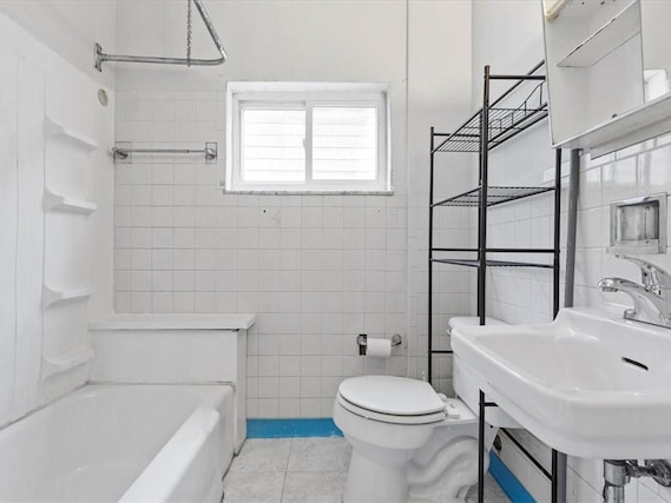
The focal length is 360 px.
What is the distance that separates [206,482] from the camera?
1231mm

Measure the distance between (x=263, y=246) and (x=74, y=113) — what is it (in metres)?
1.07

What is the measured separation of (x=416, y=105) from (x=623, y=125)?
1.22 meters

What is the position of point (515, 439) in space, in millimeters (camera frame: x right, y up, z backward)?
(719, -754, -1444)

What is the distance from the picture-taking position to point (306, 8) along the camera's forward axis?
1951 millimetres

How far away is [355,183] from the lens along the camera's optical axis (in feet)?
6.89

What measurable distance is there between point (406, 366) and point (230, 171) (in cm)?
147

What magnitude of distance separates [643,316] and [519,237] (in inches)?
27.5

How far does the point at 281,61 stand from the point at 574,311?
5.98 feet

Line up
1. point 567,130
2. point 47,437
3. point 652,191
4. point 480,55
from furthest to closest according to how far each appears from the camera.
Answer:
point 480,55, point 47,437, point 567,130, point 652,191

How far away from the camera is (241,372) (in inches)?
70.1

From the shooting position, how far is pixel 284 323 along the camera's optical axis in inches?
76.6

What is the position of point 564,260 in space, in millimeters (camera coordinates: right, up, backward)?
(767, -32, -1220)

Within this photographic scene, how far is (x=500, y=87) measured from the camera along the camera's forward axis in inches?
64.9

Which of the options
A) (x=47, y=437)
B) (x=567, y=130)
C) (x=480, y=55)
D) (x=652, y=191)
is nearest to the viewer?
(x=652, y=191)

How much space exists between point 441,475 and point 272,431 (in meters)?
0.90

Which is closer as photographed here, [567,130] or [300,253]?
[567,130]

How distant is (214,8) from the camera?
1.94m

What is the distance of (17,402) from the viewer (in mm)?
1282

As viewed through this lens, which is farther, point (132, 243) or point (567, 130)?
point (132, 243)

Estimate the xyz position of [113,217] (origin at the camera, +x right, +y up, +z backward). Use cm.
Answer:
(-122, 19, -191)

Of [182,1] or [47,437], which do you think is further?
[182,1]

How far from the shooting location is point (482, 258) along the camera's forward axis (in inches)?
49.4
